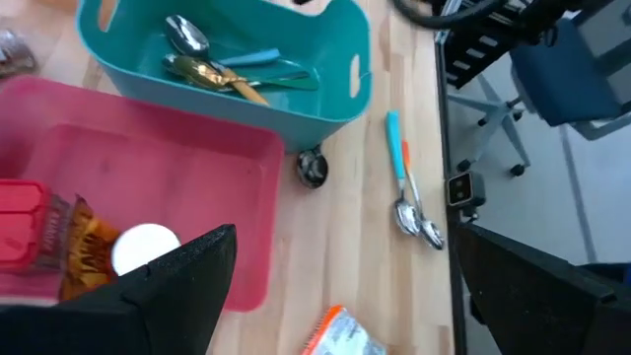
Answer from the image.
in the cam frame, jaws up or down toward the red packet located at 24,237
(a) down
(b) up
a
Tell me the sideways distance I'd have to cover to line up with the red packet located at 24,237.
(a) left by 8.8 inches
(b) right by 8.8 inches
a
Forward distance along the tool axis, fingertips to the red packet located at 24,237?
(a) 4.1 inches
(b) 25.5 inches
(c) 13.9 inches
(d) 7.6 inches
a
